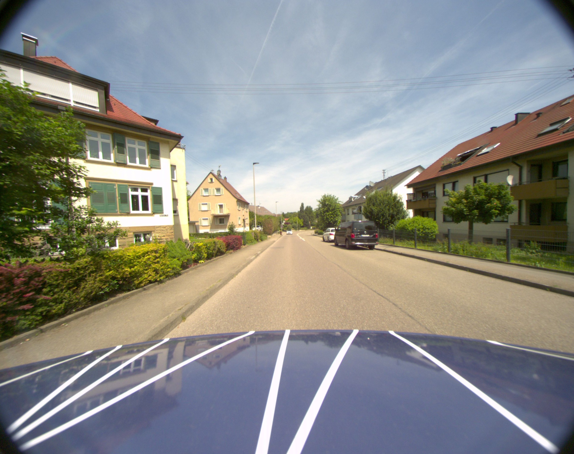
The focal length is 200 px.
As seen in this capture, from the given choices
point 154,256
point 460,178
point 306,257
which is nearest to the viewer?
point 154,256

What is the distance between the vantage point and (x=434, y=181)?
2118 centimetres

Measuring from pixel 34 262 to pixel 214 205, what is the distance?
35.1 meters

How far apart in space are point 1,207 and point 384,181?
44618 millimetres

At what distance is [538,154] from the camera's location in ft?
41.4

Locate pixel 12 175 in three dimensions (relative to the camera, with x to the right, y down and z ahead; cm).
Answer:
(-355, -69, 259)

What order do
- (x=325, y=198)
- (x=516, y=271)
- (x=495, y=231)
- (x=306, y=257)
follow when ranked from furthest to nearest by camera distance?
(x=325, y=198), (x=495, y=231), (x=306, y=257), (x=516, y=271)

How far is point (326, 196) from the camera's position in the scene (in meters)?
44.8

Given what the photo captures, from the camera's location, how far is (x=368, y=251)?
1318 centimetres

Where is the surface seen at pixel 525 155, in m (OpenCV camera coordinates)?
(15.53, -4.79, 13.19)

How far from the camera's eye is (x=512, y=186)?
13.2 metres

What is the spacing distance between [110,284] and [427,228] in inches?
803

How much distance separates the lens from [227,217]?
36.8 metres

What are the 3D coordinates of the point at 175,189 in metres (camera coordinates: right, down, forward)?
(-9.88, -3.47, 17.71)

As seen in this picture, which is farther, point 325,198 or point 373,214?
point 325,198

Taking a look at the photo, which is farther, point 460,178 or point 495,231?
point 460,178

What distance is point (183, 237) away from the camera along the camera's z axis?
1821 cm

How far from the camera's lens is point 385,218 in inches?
840

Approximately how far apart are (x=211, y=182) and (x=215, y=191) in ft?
5.70

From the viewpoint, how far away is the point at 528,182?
537 inches

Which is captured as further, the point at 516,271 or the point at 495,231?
the point at 495,231

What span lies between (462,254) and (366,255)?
4.12 m

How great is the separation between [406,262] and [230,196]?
32695 millimetres
